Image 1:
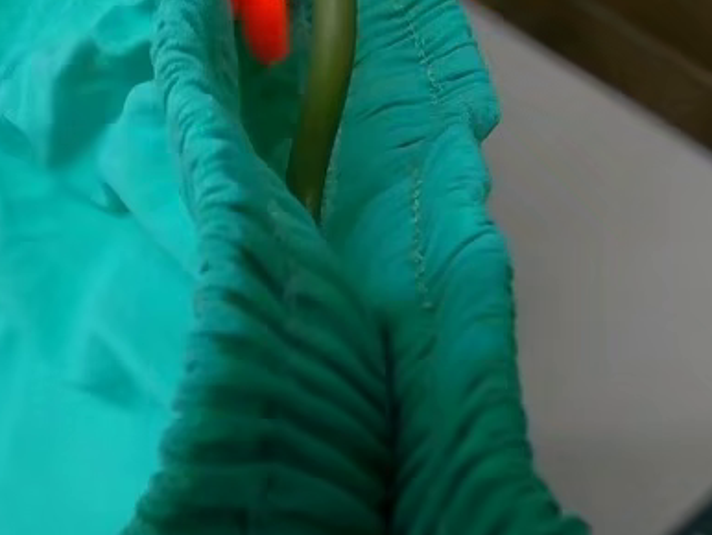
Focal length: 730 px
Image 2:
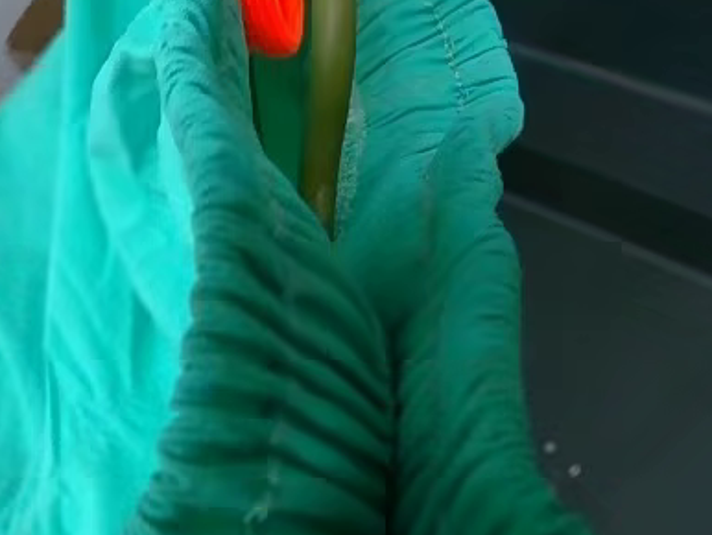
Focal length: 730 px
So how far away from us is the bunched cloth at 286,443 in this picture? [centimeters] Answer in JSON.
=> {"result_cm": 8.8}
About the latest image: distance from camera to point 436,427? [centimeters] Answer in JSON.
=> {"result_cm": 9.7}
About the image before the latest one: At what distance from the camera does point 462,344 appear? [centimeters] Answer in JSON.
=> {"result_cm": 8.7}
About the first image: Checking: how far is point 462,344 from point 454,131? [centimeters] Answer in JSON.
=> {"result_cm": 4.1}
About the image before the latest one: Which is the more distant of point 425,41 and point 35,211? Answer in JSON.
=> {"result": "point 35,211"}
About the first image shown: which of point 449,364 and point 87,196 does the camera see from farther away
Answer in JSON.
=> {"result": "point 87,196"}
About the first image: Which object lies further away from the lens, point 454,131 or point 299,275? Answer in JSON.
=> {"result": "point 454,131"}
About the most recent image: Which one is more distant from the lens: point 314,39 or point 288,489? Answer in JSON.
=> {"result": "point 314,39"}
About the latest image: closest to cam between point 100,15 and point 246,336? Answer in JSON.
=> {"result": "point 246,336"}
